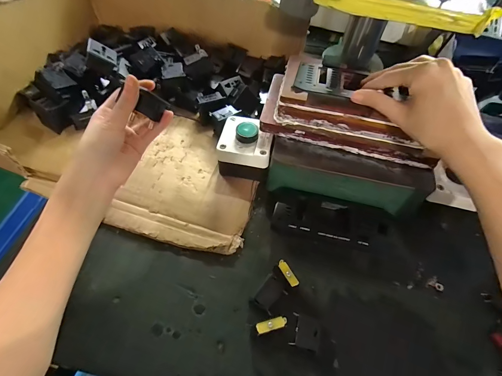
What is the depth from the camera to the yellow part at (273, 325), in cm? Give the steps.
Edge pixels: (256, 329), (287, 320)
True size parallel to the image plane ≈ 3.2 cm
Size in pixels = √((287 − 256)² + (329 − 320)²) = 32 px
Focal length ≈ 280 px
Depth = focal length × true size / size in pixels = 280 × 3.2 / 32 = 28.0 cm
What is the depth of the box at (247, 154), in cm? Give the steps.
Edge pixels: (248, 117), (239, 178)
True size parallel to the image plane ≈ 8.3 cm
Size in pixels = √((248 − 239)² + (178 − 117)²) = 62 px
Depth = focal length × true size / size in pixels = 280 × 8.3 / 62 = 37.5 cm
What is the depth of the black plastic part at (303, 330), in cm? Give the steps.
Edge pixels: (308, 316), (303, 348)
True size parallel to the image plane ≈ 3.4 cm
Size in pixels = √((308 − 303)² + (348 − 316)²) = 32 px
Depth = focal length × true size / size in pixels = 280 × 3.4 / 32 = 29.8 cm
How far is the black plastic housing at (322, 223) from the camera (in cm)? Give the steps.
Edge pixels: (272, 209), (387, 235)
True size parallel to the image plane ≈ 14.5 cm
Size in pixels = √((387 − 272)² + (235 − 209)²) = 118 px
Depth = focal length × true size / size in pixels = 280 × 14.5 / 118 = 34.4 cm
